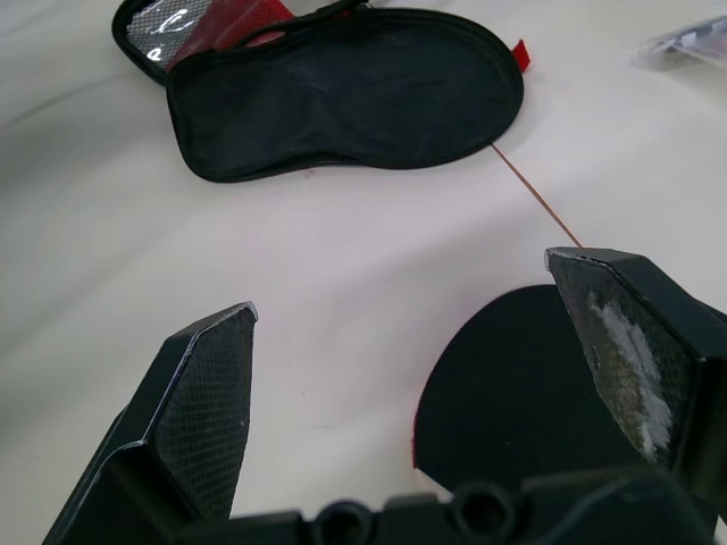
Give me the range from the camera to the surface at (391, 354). I'd estimate 9.6 in.
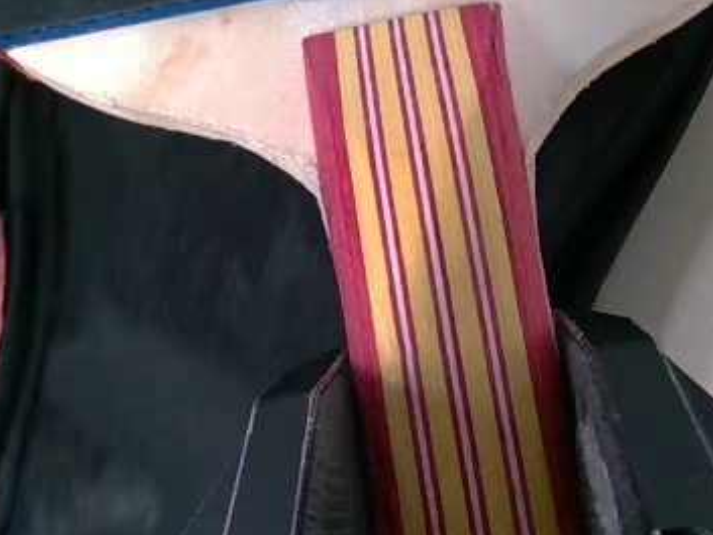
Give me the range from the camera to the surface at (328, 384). I'd estimate 3.3 in.
